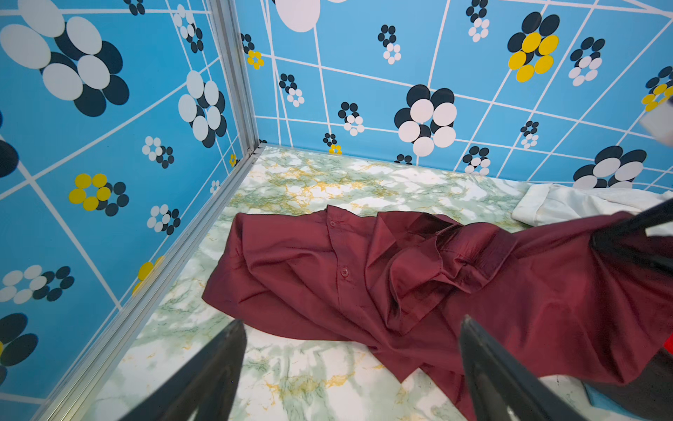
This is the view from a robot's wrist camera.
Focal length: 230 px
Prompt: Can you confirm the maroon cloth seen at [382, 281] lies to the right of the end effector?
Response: yes

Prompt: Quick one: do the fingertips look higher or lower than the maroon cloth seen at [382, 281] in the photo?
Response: lower

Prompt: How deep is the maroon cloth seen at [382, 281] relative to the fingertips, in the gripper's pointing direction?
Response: 6.9in

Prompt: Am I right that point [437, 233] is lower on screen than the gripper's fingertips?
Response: no

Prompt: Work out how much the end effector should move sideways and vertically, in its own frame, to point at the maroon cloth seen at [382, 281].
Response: right by 1.9in; down by 5.9in

